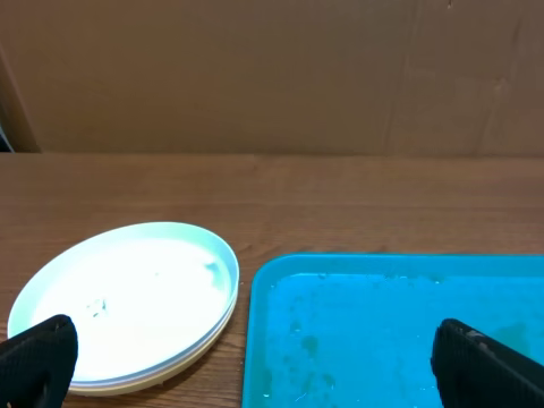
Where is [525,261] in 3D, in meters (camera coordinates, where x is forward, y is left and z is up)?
(0.360, -0.242, -0.055)

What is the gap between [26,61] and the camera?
575 mm

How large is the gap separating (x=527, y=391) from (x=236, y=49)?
54.3 cm

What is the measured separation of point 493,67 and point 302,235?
1.240 ft

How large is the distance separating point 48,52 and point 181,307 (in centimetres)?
49.9

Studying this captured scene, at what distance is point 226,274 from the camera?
0.327m

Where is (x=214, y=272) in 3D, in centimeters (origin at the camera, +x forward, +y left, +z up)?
(33.6, 5.3, -6.3)

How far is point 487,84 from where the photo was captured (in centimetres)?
54.3

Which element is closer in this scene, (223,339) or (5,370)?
(5,370)

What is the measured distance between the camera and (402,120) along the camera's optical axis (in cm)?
57.7

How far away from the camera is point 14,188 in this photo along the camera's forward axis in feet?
1.683

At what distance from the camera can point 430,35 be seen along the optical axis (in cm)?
50.6

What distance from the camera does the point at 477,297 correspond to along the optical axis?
1.075 feet

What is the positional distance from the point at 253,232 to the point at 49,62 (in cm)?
45.2

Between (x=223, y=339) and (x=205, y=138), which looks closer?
(x=223, y=339)

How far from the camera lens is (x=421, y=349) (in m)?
0.280

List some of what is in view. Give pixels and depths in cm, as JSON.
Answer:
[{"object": "brown cardboard wall", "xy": [265, 68], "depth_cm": 54.4}]

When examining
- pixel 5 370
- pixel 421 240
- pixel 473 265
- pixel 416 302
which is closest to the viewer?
pixel 5 370
